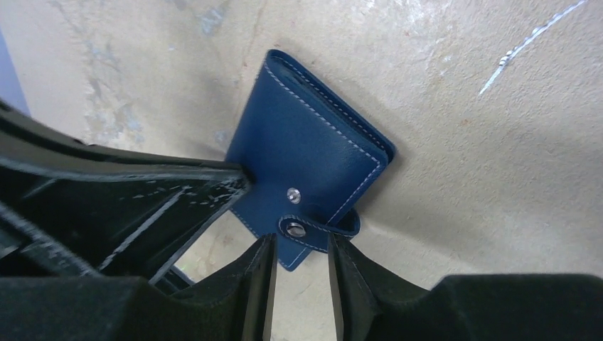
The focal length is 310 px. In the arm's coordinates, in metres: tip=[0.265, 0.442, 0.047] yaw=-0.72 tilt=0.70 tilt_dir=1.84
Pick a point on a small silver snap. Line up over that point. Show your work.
Small silver snap: at (296, 230)
Going straight down, the gripper lands at: (316, 237)
Gap right in the picture ≈ -0.009 m
Gap up in the picture ≈ 0.003 m
Picture right, in the arm's axes = (cos(yaw), sin(yaw)) = (cos(-0.72), sin(-0.72)) = (0.752, -0.659)
Picture up, in the arm's axes = (-sin(yaw), cos(yaw)) = (0.659, 0.752)
Move = gap right * picture right + gap up * picture up = -0.009 * (0.752, -0.659) + 0.003 * (0.659, 0.752) = (-0.005, 0.008) m
Goal = tip + move = (0.265, 0.442) + (-0.005, 0.008) = (0.260, 0.450) m
Distance to move = sqrt((-0.005)^2 + 0.008^2) = 0.009 m
Lined up to begin with (within 0.02 m)? 0.009 < 0.02, so yes
